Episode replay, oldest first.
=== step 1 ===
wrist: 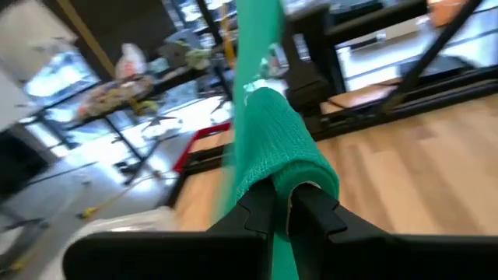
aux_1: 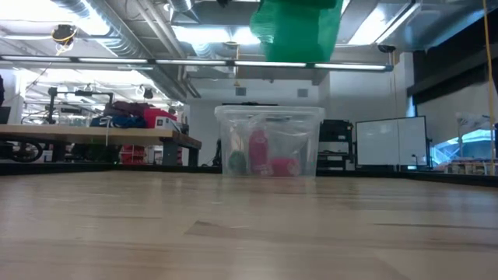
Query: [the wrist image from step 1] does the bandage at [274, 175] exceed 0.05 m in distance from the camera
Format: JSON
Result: {"answer": true}
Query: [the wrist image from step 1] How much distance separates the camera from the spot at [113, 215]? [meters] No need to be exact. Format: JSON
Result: {"answer_m": 2.4}
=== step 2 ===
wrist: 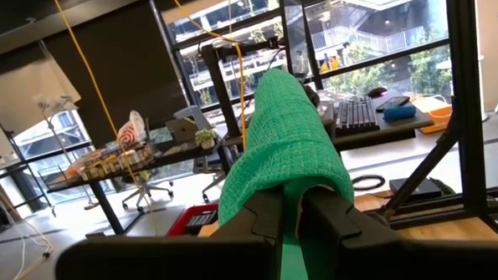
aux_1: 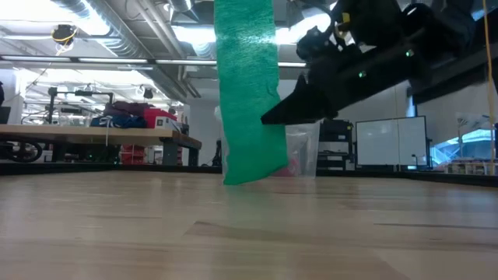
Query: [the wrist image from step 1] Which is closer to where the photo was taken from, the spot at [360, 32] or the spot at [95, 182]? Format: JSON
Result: {"answer": "spot at [360, 32]"}
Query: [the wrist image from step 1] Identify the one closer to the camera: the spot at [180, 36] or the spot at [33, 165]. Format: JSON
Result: {"answer": "spot at [180, 36]"}
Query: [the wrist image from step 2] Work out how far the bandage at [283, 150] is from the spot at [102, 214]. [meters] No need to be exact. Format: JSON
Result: {"answer_m": 4.2}
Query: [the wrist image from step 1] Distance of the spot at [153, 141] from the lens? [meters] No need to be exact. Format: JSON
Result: {"answer_m": 3.5}
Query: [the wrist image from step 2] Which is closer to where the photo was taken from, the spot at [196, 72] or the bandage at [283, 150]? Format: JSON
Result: {"answer": "bandage at [283, 150]"}
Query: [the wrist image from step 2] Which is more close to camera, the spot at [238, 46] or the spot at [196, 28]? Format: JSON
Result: {"answer": "spot at [238, 46]"}
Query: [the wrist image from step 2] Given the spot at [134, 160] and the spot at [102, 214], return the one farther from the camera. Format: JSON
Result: {"answer": "spot at [102, 214]"}
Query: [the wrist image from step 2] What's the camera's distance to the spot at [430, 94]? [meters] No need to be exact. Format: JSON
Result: {"answer_m": 3.3}
